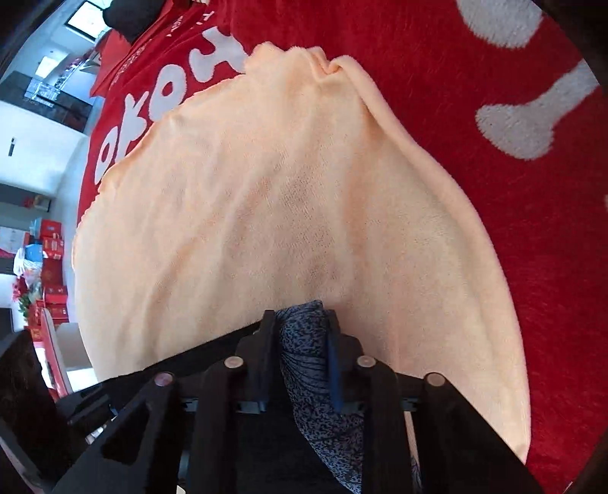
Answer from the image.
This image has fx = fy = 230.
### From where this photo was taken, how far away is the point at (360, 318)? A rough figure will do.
I'd say 12 cm.

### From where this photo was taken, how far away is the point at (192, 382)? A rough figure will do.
I'd say 7 cm.

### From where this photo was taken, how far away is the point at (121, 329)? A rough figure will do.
I'd say 16 cm.

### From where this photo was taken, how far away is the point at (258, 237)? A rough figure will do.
I'd say 14 cm.

